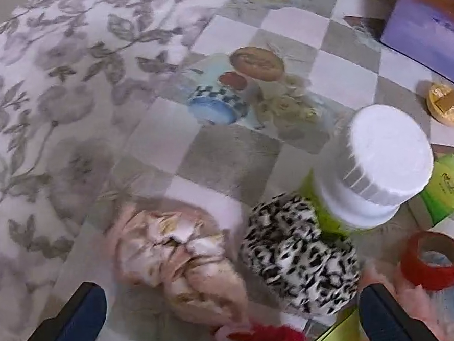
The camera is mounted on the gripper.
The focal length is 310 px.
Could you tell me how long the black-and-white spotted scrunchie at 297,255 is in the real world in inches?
3.5 in
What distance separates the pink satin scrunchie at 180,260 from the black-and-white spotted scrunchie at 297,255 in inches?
2.8 in
